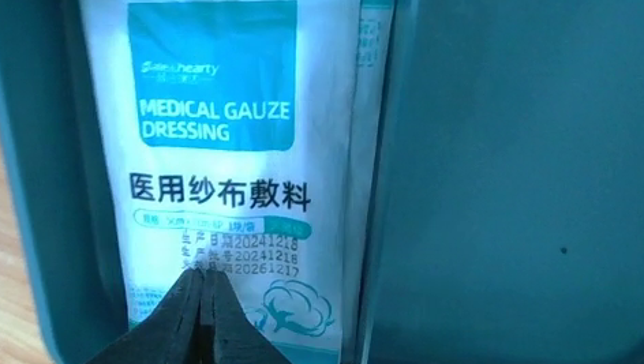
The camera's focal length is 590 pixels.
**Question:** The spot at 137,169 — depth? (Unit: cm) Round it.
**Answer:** The camera is 13 cm from the spot at 137,169.

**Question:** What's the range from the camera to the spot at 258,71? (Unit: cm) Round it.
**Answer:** I'd estimate 12 cm.

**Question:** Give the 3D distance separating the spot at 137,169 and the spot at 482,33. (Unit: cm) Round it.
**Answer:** Close to 8 cm.

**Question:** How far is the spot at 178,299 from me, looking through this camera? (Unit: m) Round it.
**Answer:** Close to 0.11 m.

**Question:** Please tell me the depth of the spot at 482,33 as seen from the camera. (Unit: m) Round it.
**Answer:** Depth: 0.13 m.

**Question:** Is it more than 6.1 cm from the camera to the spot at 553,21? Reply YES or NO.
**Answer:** YES.

